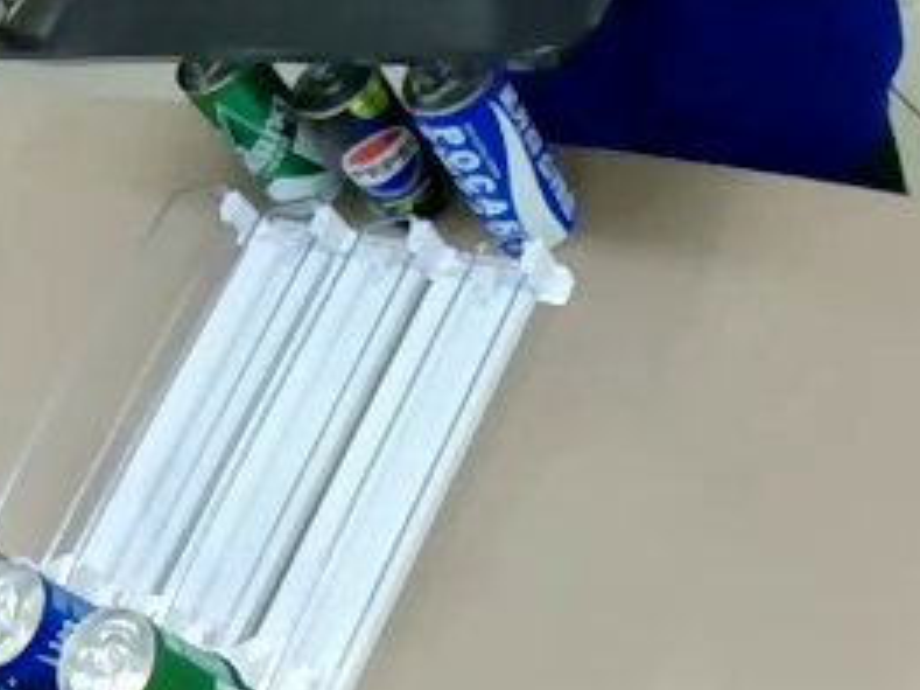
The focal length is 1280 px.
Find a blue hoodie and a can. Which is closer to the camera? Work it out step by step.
Blue hoodie: at (746, 43), depth ≈ 80.3 cm
Can: at (466, 110), depth ≈ 62.1 cm
Comparison: 62.1 < 80.3
Closer: can
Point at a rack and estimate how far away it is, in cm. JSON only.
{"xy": [257, 495], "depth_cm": 71.2}
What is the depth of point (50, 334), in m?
0.86
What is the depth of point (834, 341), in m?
0.62
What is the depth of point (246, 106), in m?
0.71
